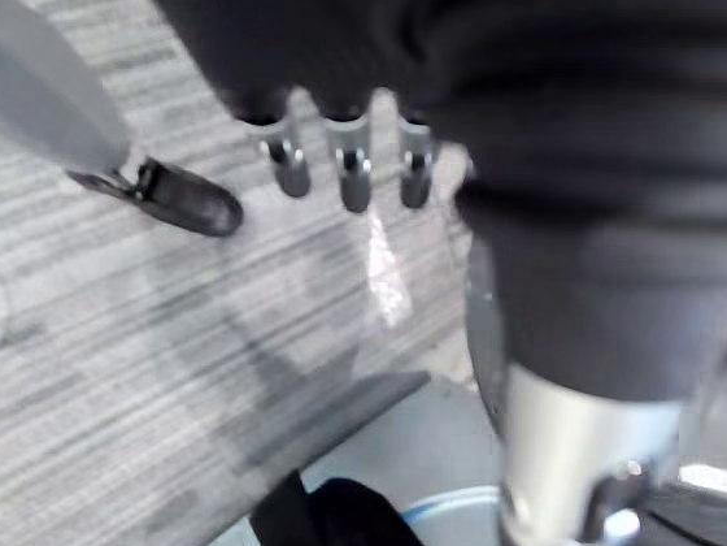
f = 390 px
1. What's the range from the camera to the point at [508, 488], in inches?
3.0 inches
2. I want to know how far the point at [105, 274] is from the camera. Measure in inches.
19.0 inches
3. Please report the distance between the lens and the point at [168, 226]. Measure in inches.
19.9 inches
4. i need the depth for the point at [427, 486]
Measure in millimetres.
473 millimetres
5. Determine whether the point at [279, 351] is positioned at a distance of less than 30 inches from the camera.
Yes
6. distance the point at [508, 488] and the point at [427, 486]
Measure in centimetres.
45.5 centimetres
